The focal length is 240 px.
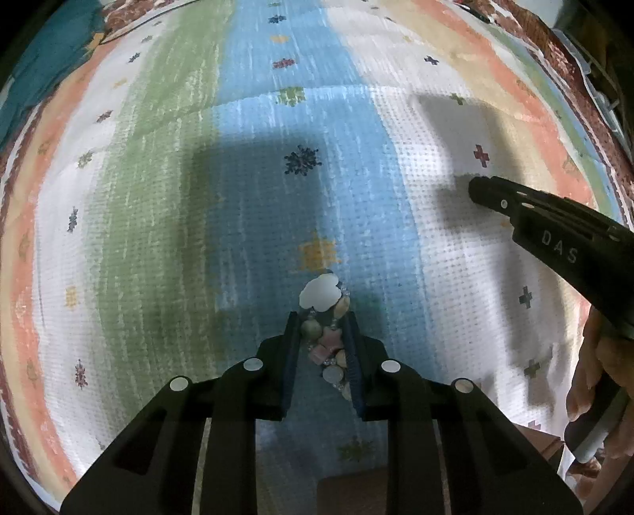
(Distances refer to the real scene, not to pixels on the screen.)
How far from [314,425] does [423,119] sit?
0.700 ft

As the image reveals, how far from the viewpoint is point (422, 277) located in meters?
0.129

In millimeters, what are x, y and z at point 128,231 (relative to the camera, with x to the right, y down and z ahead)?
(-123, -19, 118)

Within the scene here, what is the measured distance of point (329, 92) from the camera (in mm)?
148

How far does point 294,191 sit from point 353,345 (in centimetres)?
8.9

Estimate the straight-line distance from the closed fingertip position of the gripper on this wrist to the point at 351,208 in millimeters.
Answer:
67

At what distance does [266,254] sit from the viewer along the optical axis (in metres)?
0.126

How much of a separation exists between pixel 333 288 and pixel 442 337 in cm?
7.1

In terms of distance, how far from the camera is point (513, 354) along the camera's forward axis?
0.123m

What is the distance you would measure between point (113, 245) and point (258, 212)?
0.103 metres

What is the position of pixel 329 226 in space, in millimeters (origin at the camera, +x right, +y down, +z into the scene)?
(5, -19, 131)

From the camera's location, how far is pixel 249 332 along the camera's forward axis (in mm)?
116

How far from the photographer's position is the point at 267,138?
0.139m

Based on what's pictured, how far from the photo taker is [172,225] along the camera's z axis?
123 millimetres

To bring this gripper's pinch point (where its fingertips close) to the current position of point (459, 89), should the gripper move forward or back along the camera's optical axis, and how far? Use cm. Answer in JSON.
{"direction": "forward", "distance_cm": 2.9}

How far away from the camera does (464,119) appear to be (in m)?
0.151

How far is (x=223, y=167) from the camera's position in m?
0.133

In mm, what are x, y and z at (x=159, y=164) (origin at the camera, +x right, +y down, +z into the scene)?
(-110, -66, 129)

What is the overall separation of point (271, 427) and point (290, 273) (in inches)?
3.34

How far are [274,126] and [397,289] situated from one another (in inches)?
4.99

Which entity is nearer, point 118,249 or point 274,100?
point 118,249

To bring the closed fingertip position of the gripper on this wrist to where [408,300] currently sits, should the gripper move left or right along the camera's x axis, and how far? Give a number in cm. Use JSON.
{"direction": "right", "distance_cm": 4.8}

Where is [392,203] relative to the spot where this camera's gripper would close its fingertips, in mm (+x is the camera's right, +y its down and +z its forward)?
(41, -69, 5)

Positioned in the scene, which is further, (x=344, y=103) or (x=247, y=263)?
(x=344, y=103)

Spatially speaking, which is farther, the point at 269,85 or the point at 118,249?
the point at 269,85
